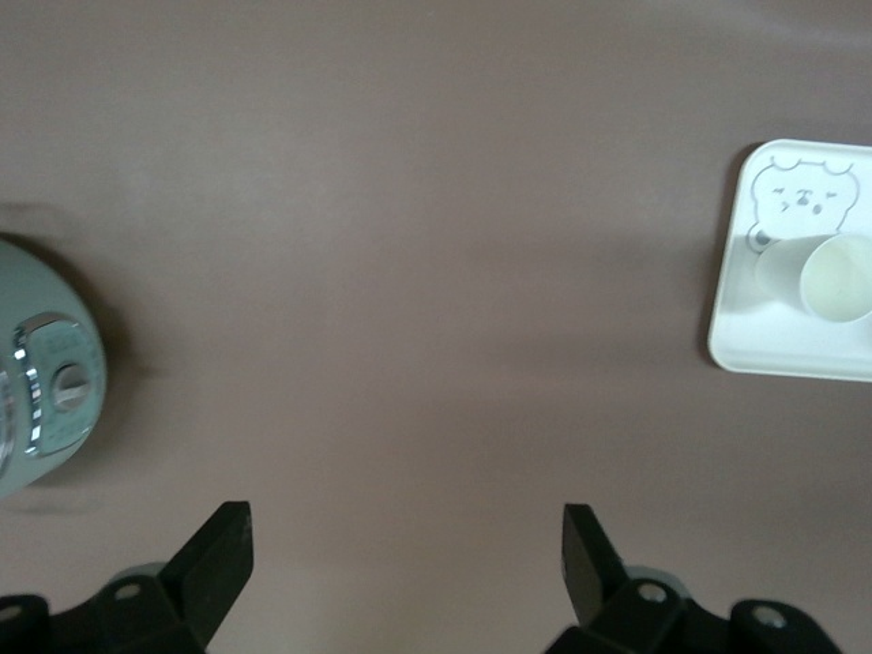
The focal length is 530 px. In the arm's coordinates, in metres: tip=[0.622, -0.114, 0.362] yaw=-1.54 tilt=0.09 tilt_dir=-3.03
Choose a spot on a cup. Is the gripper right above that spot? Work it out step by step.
Cup: at (819, 275)
Where the gripper would land: (427, 330)
Gap right in the picture: about 0.332 m
Gap up in the picture: about 0.054 m
Picture right, in the arm's axes = (cos(yaw), sin(yaw)) = (cos(-1.54), sin(-1.54)) = (0.031, -1.000)
Picture up, in the arm's axes = (-sin(yaw), cos(yaw)) = (1.000, 0.031)
Move = gap right * picture right + gap up * picture up = 0.332 * (0.031, -1.000) + 0.054 * (1.000, 0.031) = (0.064, -0.330) m
Target = tip + move = (0.622, -0.114) + (0.064, -0.330) = (0.686, -0.444) m
Distance to move = sqrt(0.064^2 + (-0.330)^2) = 0.336 m
Lined up (within 0.02 m)? 0.336 >= 0.02, so no
